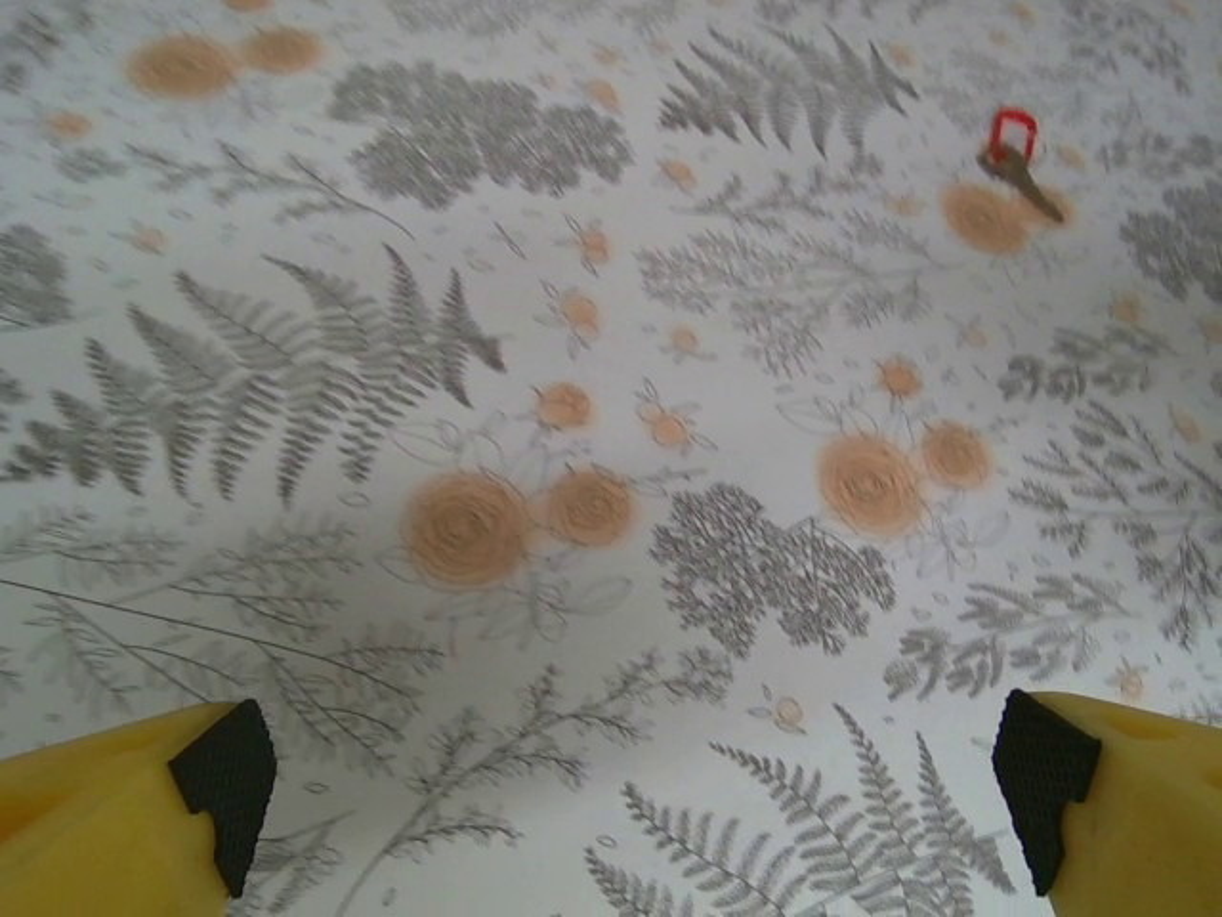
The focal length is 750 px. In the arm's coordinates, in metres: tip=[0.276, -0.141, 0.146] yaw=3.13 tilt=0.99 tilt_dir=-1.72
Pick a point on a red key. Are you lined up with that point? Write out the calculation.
Red key: pixel (1011, 144)
Where the gripper would land if lowered vertically: (536, 819)
Gap right in the image ≈ 0.234 m
Gap up in the image ≈ 0.322 m
Image right, in the arm's axes = (cos(yaw), sin(yaw)) = (cos(3.13), sin(3.13)) = (-1.000, 0.012)
Image up, in the arm's axes = (-sin(yaw), cos(yaw)) = (-0.012, -1.000)
Move = gap right × image right + gap up × image up = 0.234 × (-1.000, 0.012) + 0.322 × (-0.012, -1.000) = (-0.238, -0.319) m
Goal = tip + move = (0.276, -0.141) + (-0.238, -0.319) = (0.038, -0.460) m
Length of the move = √((-0.238)² + (-0.319)²) = 0.398 m
Lined up (within 0.02 m)? 0.398 ≥ 0.02, so no
